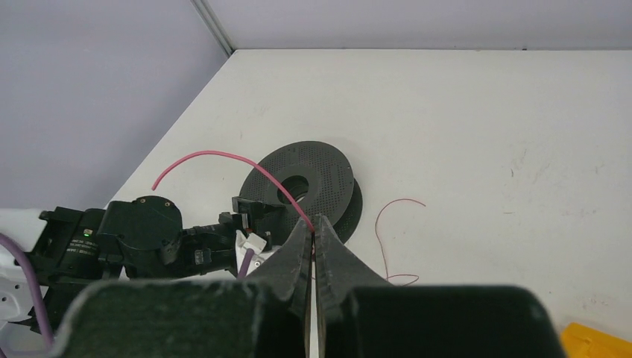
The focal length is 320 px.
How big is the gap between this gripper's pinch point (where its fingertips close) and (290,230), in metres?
0.326

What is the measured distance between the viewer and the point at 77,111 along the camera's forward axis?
730 millimetres

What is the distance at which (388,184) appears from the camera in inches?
21.16

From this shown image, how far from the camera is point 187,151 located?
0.780 metres

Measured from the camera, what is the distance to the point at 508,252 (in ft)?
1.371

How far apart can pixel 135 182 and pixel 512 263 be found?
793 mm

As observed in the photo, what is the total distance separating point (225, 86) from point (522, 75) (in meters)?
0.701

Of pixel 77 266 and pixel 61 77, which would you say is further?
pixel 61 77

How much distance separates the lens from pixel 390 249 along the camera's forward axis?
0.474 meters

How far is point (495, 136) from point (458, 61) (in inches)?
8.10

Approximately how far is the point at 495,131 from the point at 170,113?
811 millimetres

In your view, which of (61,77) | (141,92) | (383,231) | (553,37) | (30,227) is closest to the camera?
(30,227)

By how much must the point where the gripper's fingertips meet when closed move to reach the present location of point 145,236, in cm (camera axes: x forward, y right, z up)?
(14.3, -15.2, -3.6)

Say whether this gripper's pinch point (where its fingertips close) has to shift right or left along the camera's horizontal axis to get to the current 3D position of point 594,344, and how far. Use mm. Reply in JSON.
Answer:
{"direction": "right", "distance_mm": 279}

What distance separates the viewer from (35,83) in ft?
2.174

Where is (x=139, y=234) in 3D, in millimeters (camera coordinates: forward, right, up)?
(291, -158, -51)

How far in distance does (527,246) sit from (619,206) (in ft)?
0.414

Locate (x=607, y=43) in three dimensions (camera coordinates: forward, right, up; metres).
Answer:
(0.559, 0.523, 0.237)

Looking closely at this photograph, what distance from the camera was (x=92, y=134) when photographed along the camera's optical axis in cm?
76.3

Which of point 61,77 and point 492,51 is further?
point 61,77

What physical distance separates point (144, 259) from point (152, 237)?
0.080 feet

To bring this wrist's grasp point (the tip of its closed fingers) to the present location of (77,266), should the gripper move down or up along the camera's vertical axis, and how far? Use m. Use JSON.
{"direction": "down", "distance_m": 0.069}

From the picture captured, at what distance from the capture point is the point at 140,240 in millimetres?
289

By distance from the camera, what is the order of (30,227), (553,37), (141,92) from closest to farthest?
(30,227) → (553,37) → (141,92)

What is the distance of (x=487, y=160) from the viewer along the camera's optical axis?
504 mm

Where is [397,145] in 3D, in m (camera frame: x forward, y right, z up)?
(0.577, 0.153, 0.059)

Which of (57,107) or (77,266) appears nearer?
(77,266)
